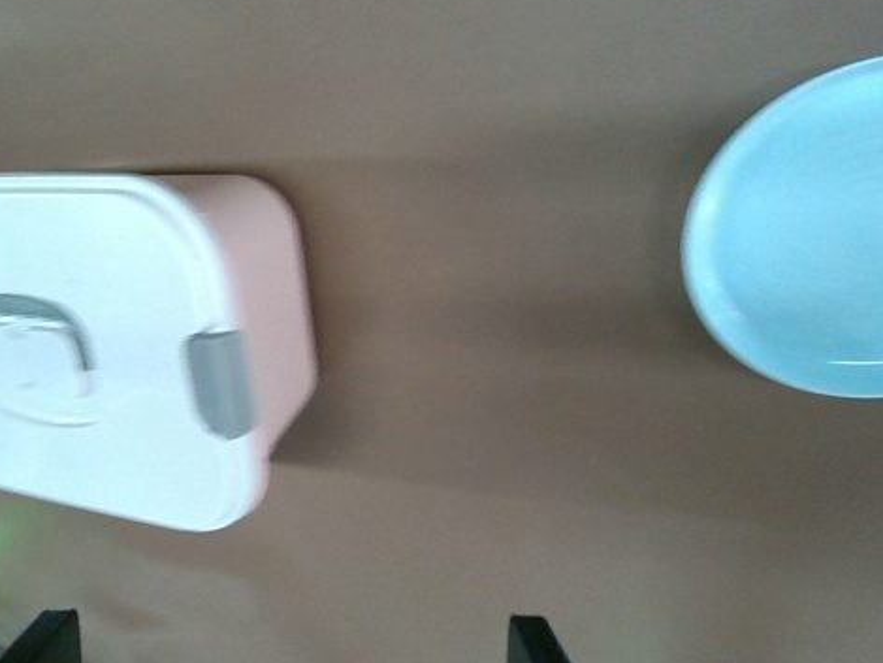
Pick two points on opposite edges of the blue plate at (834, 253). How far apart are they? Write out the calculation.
Actual size ≈ 17.5 cm
Edges: (814, 80), (814, 392)
Apparent size = 392 − 80 = 312 px
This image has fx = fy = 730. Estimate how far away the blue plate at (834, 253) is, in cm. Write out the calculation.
Depth = focal length × actual size / apparent size = 730 × 17.5 / 312 = 40.9 cm
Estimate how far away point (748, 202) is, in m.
0.408
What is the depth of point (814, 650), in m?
0.516
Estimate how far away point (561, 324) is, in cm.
48.9
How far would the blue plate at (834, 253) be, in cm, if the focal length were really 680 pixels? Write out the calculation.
Depth = focal length × actual size / apparent size = 680 × 17.5 / 312 = 38.1 cm
